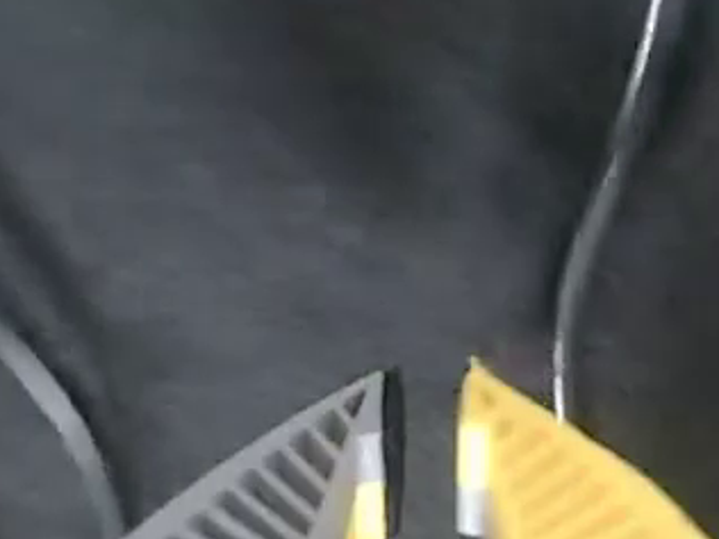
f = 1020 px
[request] The surface at (98, 185) to the surface at (574, 292), how far? [mm] Just the number.
[reply] 68
[request] distance from camera to the surface at (124, 123)? [mm] Just the number.
[reply] 139
[request] How far from the camera would you say the surface at (574, 217) is? [mm] Just the number.
[reply] 141
[request] How far do you reckon the surface at (574, 217) is from the surface at (124, 123)? [mm] Just the number.
[reply] 62
